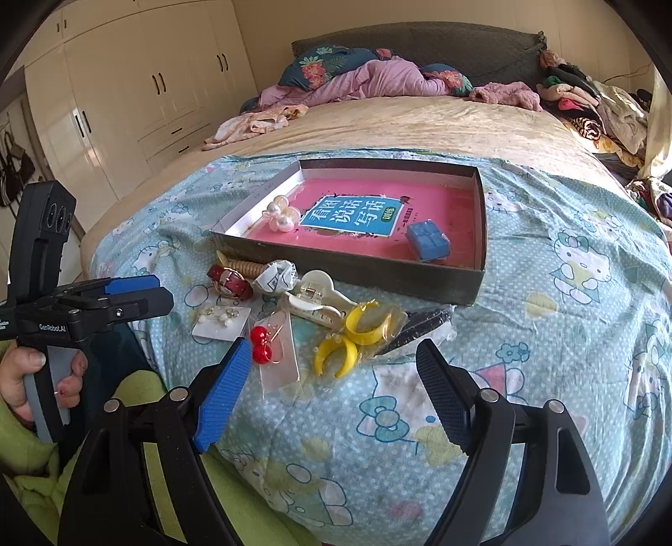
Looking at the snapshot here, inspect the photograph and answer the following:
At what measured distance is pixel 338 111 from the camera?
1.024 metres

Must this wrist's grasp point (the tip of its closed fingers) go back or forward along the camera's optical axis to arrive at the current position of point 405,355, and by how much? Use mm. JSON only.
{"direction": "forward", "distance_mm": 55}

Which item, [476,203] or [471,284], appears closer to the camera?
[471,284]

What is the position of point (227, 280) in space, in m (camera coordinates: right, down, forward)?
(-0.094, 0.004, 0.214)

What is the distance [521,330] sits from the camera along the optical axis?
0.168 meters

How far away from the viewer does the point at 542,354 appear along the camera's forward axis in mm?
147

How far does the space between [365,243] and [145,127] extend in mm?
2348

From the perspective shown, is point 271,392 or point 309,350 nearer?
point 271,392

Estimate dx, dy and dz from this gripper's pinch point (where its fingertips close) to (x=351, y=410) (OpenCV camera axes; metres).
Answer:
(0.011, 0.059, 0.035)

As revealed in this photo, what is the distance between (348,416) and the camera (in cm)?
16.1

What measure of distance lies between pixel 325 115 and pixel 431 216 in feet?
3.151

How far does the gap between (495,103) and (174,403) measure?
154.9 centimetres

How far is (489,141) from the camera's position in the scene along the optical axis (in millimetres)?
502

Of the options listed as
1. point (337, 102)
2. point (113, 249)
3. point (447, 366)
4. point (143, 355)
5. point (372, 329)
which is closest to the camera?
point (447, 366)

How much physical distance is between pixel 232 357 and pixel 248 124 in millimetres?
1214

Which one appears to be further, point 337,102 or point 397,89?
point 337,102

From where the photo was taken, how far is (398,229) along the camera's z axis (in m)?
0.282

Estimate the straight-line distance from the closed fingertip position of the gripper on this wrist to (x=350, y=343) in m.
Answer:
0.057

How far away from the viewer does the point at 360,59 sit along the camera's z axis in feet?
3.821

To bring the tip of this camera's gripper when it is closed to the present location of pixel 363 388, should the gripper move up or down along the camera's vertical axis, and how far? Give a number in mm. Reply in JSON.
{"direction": "down", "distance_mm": 46}

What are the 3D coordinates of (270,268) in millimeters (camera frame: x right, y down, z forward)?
(-53, -6, 209)

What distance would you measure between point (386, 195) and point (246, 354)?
0.974 ft

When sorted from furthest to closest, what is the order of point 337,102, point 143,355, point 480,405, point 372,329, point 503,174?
point 337,102, point 503,174, point 143,355, point 372,329, point 480,405

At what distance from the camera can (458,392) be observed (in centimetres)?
7.4

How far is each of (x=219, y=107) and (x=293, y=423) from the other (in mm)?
2875

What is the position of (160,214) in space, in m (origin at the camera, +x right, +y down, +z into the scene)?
(-0.411, -0.145, 0.499)

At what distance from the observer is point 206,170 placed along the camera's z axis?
2.106ft
